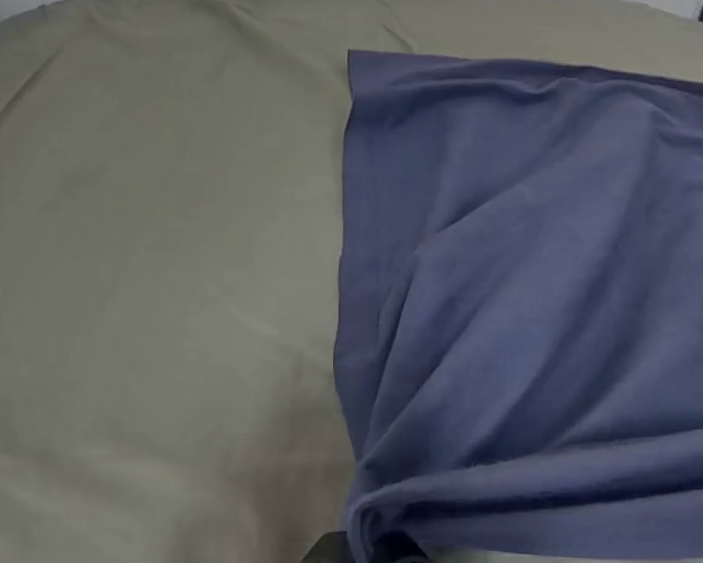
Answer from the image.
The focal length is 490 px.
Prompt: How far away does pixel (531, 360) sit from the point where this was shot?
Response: 17.8 centimeters

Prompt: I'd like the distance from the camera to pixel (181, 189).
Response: 29.7 centimeters

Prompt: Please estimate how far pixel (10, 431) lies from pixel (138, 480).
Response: 7.5 centimeters

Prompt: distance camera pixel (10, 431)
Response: 18.1 centimeters

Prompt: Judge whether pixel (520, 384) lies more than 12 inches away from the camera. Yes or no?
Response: no

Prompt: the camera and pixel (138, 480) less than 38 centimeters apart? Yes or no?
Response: yes

